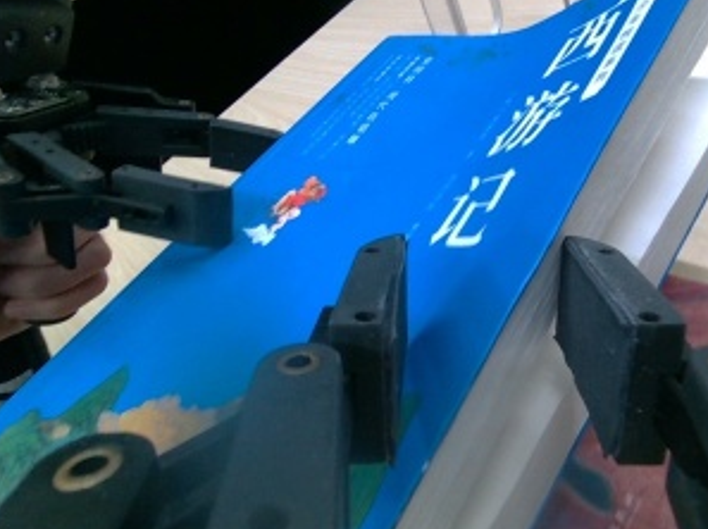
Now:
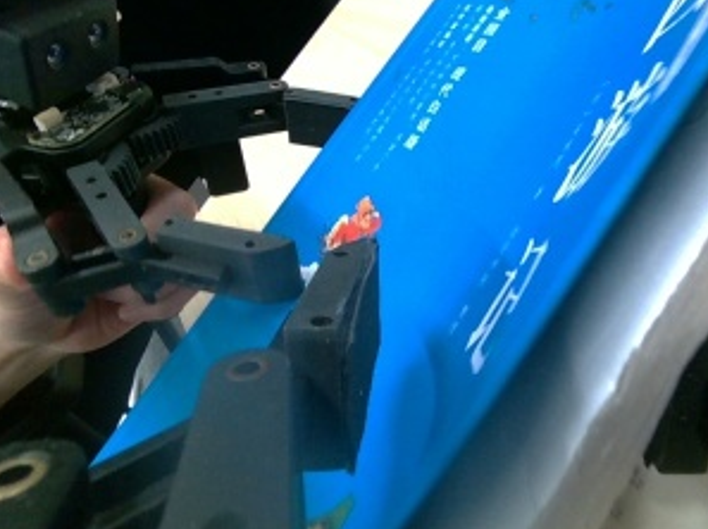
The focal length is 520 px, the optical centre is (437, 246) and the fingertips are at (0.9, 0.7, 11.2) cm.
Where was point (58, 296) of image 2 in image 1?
[11, 214]
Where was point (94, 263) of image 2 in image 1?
[49, 193]
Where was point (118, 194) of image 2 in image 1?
[66, 151]
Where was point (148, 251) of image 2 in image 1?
[102, 188]
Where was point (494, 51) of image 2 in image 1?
[422, 82]
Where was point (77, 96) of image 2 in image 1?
[19, 85]
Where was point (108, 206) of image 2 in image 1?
[59, 157]
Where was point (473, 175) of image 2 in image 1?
[411, 143]
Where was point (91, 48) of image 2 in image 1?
[44, 46]
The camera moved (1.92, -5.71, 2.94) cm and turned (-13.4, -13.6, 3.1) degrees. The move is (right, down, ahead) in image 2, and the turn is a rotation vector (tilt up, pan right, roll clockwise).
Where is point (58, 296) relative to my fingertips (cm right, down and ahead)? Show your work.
In image 1: (11, 214)
Lens distortion: small
Without the rotation = (11, 214) rotated by (13.4, 13.6, -3.1) degrees = (172, 119)
Shift in y = 119 - 296 = -177 px
Pixels from centre = 119 - 246 = -127 px
Depth = (focal length × move down - pixels from centre × move ahead) / shift = (520 × (-5.71) - (-127) × 2.94) / (-177) = (-2969.2 - (-373.38)) / (-177) = -2595.82 / (-177) = 14.7 cm
Right of the camera = (x - centre x) × depth / focal length = (58 - 437) × 14.7 / 520 = -10.7 cm
Down from the camera = (y - centre y) × depth / focal length = (296 - 246) × 14.7 / 520 = 1.4 cm
Offset = (right, down, depth) - fingertips = (-10.7, 1.4, 14.7) - (0.9, 0.7, 11.2) = (-11.6, 0.7, 3.5) cm
Is that point where the fingertips would close? no
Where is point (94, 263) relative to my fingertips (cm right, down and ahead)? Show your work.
In image 1: (49, 193)
Lens distortion: small
Without the rotation = (49, 193) rotated by (13.4, 13.6, -3.1) degrees = (198, 97)
Shift in y = 97 - 263 = -166 px
Pixels from centre = 97 - 246 = -149 px
Depth = (focal length × move down - pixels from centre × move ahead) / shift = (520 × (-5.71) - (-149) × 2.94) / (-166) = (-2969.2 - (-438.06)) / (-166) = -2531.14 / (-166) = 15.2 cm
Right of the camera = (x - centre x) × depth / focal length = (94 - 437) × 15.2 / 520 = -10.0 cm
Down from the camera = (y - centre y) × depth / focal length = (263 - 246) × 15.2 / 520 = 0.5 cm
Offset = (right, down, depth) - fingertips = (-10.0, 0.5, 15.2) - (0.9, 0.7, 11.2) = (-10.9, -0.2, 4.0) cm
Is that point where the fingertips would close? no
